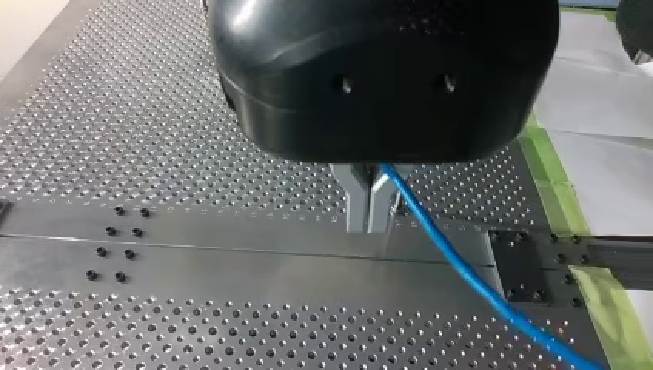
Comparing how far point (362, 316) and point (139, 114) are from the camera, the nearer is point (362, 316).
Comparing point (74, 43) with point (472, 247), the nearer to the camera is point (472, 247).
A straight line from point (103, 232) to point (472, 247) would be 43.2cm long.
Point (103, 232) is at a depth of 54.0cm.
